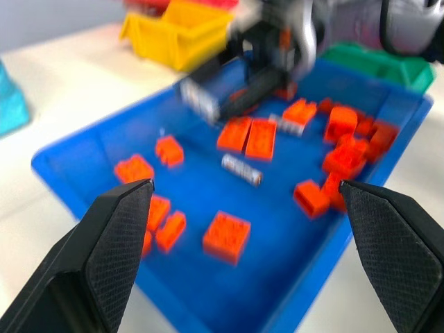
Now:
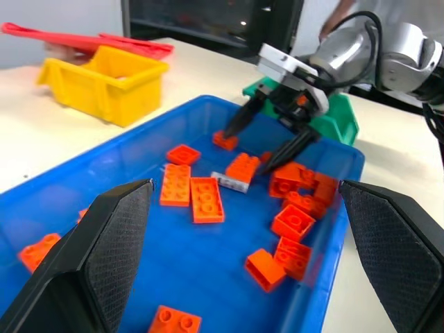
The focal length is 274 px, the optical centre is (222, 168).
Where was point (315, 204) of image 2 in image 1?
[369, 146]
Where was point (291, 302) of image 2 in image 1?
[332, 225]
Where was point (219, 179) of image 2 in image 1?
[276, 122]
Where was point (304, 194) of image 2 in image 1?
[359, 137]
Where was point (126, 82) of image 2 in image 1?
[194, 32]
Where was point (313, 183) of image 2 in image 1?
[371, 128]
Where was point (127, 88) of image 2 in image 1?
[195, 38]
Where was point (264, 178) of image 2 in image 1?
[321, 122]
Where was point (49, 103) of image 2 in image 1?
[130, 56]
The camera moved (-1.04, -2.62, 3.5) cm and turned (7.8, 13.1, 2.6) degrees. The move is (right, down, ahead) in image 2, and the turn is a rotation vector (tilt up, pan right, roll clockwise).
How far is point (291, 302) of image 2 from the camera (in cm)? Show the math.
Match in image 1: (332, 225)
Lens distortion: small
Without the rotation = (332, 225) rotated by (-7.8, -13.1, -2.6) degrees = (270, 257)
Parallax in y = 257 - 302 = -45 px
Pixels from centre = 257 - 168 = 89 px
Depth = (focal length * move down - pixels from centre * move ahead) / parallax = (274 * (-2.62) - 89 * 3.5) / (-45) = (-717.88 - 311.5) / (-45) = -1029.38 / (-45) = 22.9 cm
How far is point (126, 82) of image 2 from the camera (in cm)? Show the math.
Match in image 1: (194, 32)
Lens distortion: small
Without the rotation = (194, 32) rotated by (-7.8, -13.1, -2.6) degrees = (126, 73)
Parallax in y = 73 - 82 = -9 px, too small to triangulate
Estimated depth ≈ 37.6 cm
